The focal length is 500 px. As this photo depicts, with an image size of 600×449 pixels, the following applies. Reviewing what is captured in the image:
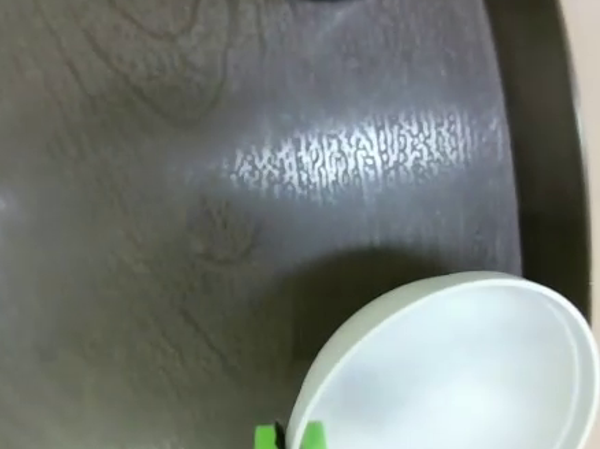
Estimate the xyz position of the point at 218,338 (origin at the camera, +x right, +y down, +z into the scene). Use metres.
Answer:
(-0.030, 0.042, 0.180)

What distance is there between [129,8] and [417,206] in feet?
0.418

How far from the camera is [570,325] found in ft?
0.488

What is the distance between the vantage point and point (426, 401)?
0.537 feet

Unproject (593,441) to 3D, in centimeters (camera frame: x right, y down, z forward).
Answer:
(19.2, 13.4, 25.9)

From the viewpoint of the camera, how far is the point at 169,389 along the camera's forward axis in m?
0.178

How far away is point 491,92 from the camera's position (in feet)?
0.618

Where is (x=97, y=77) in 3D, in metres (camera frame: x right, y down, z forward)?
(-0.066, -0.050, 0.152)

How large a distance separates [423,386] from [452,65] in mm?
121

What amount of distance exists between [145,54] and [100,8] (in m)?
0.023

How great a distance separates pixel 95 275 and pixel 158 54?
80 mm

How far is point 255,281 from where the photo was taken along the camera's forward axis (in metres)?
0.179

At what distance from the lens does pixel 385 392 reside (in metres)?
0.159

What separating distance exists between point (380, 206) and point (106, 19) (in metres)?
0.119

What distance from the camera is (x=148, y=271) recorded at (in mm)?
168

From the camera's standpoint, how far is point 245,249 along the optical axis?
175 mm

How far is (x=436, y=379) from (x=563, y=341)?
4.8 cm

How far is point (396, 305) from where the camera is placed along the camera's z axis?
0.135 m
